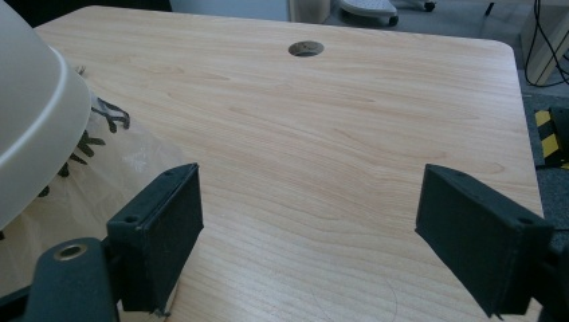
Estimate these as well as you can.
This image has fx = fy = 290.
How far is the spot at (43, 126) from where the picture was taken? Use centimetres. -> About 8.8 cm
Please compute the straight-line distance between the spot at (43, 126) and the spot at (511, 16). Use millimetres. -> About 2283 mm
